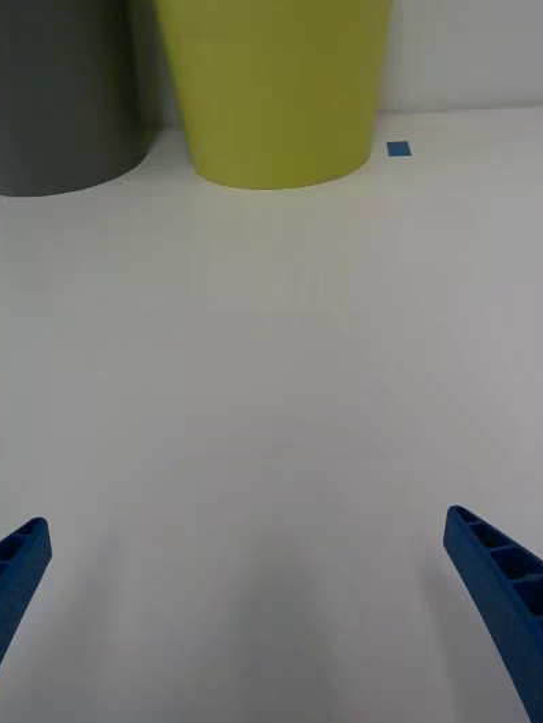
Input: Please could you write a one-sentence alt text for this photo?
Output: Two containers, one dark grey and one yellow-green, stand at the back of a white surface, seen from between two gripper fingers.
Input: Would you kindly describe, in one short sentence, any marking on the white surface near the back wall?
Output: There is a small, flat, four-sided patch of contrasting colour on the surface.
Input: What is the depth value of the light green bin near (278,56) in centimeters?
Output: 36.3
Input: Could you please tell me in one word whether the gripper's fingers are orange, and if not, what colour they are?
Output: Blue
